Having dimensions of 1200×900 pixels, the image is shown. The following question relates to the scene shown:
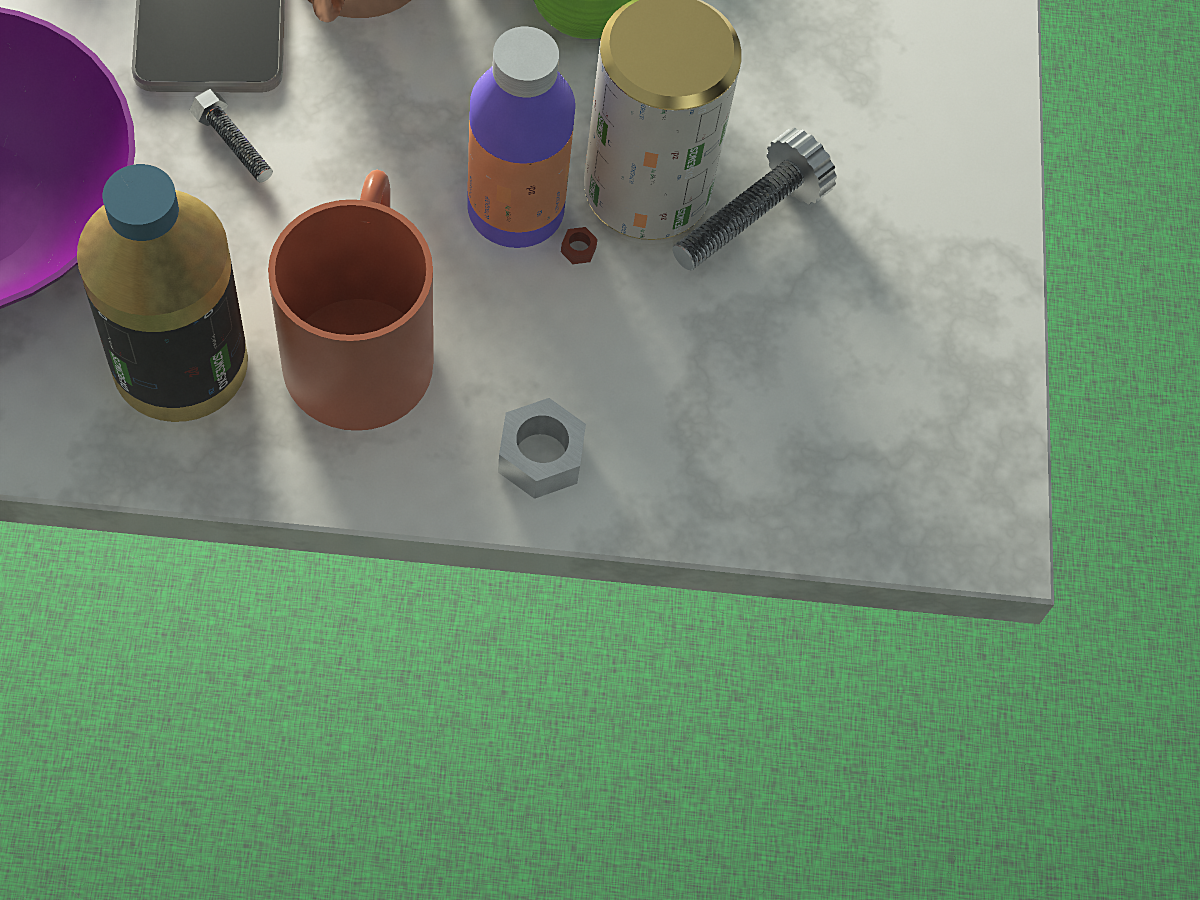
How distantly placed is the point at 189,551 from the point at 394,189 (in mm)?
897

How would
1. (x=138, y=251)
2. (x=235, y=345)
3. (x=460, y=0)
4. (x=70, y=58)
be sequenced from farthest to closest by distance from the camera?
1. (x=460, y=0)
2. (x=70, y=58)
3. (x=235, y=345)
4. (x=138, y=251)

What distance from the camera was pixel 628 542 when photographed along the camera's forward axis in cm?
95.2

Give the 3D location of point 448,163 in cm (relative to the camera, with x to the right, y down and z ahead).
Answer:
(-7.8, -14.8, 103.6)

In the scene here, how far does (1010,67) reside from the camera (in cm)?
108.9

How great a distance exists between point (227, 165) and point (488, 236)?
139 mm

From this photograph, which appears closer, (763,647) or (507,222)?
(507,222)

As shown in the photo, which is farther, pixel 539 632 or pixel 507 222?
pixel 539 632

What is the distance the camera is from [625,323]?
1003 millimetres

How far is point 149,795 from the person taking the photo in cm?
175.0

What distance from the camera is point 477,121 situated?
3.083 feet

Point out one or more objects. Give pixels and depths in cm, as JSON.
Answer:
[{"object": "nut", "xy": [545, 424], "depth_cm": 96.3}, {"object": "mug", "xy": [354, 293], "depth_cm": 98.8}]

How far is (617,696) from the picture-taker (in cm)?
182.0

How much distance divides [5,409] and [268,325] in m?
0.131

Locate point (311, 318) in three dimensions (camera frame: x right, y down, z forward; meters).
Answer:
(-0.142, -0.065, 0.986)

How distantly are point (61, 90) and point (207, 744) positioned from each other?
2.906ft

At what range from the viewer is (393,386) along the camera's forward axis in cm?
93.7

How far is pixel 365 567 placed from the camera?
1.856 metres
